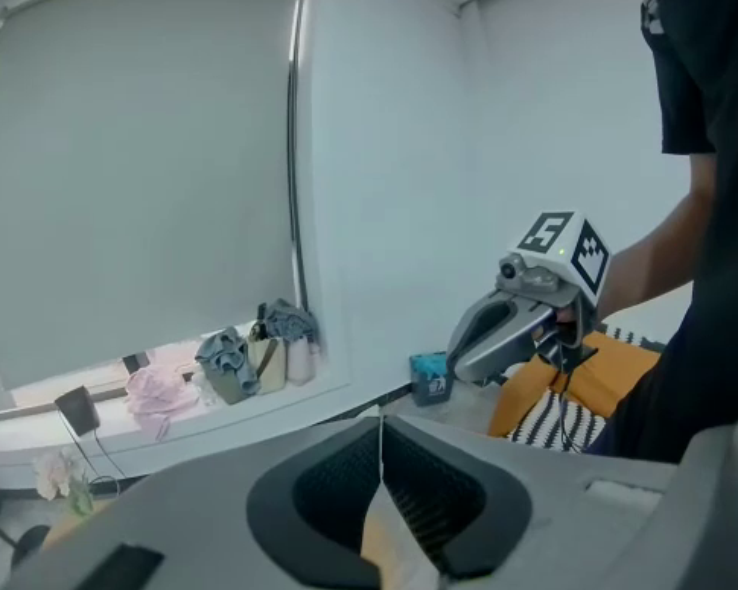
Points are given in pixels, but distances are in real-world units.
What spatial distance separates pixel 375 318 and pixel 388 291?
0.508 feet

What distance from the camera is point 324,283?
976mm

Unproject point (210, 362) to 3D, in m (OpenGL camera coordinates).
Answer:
(-0.655, -0.277, -0.827)

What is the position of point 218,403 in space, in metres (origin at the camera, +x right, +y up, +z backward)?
(-0.671, -0.479, -0.862)

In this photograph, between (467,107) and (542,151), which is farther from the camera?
(467,107)

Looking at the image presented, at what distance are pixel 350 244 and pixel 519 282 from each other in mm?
846

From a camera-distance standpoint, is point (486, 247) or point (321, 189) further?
point (486, 247)

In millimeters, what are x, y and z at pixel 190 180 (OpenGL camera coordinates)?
(-806, 516, -830)

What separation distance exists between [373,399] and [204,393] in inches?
34.93

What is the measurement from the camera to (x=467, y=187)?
1.243 metres

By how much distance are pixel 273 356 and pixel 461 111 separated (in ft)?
5.531

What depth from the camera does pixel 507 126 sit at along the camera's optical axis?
3.402 feet

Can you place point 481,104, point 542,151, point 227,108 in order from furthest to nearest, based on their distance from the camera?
point 481,104, point 542,151, point 227,108

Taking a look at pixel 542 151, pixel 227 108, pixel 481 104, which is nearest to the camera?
pixel 227 108

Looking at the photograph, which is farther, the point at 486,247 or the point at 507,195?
the point at 486,247

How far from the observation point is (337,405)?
3.828 feet

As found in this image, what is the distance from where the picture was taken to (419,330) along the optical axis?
1.318 meters

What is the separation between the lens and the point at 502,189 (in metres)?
1.171

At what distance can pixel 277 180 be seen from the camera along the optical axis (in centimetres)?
101.6

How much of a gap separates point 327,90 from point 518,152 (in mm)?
1065

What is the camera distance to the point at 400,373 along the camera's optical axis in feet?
4.401

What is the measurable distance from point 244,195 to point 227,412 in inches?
39.15

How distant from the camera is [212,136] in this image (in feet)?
2.674
